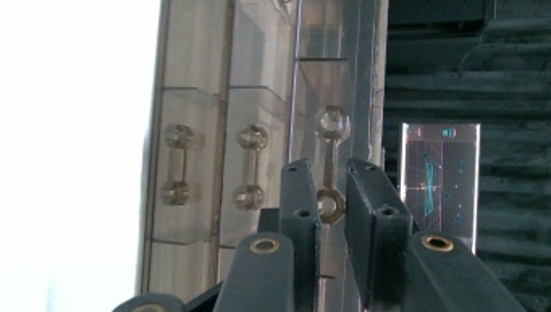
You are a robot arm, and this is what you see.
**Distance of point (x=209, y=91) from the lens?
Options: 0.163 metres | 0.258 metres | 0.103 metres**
0.163 metres

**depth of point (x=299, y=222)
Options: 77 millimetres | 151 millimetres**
77 millimetres

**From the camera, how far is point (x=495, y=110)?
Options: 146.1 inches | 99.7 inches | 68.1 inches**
68.1 inches

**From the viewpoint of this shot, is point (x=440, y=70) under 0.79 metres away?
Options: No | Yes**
No

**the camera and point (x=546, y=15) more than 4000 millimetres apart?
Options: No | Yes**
No

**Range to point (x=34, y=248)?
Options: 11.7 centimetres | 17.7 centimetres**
11.7 centimetres

